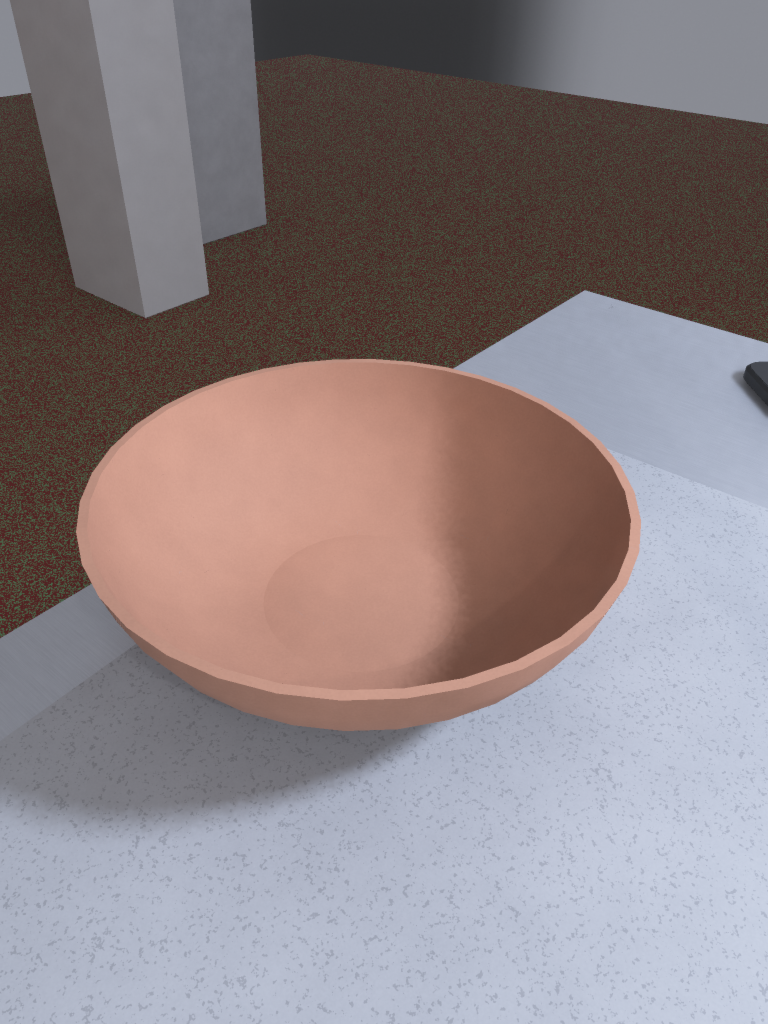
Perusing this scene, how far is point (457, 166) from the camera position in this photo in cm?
320.1

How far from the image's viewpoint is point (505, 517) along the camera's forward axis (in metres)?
0.295

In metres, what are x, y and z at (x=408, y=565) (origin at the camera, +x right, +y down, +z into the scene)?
(0.009, 0.020, 0.292)

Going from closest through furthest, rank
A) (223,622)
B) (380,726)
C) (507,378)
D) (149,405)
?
(380,726)
(223,622)
(507,378)
(149,405)

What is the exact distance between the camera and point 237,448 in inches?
11.98

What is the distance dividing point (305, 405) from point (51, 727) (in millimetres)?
151

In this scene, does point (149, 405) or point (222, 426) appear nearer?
point (222, 426)

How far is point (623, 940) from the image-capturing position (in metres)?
0.190

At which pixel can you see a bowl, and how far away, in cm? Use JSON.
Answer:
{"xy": [358, 540], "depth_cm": 30.3}

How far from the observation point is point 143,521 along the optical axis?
265 mm

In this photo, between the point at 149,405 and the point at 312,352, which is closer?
the point at 149,405

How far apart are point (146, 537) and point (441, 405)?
0.415ft

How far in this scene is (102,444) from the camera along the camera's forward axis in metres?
1.499

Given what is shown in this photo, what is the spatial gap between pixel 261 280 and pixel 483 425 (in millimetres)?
2005

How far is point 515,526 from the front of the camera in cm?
29.1

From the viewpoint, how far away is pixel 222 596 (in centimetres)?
27.2

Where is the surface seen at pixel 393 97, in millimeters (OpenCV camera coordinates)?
(53, -2332, 4367)

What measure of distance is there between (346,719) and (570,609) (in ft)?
0.292
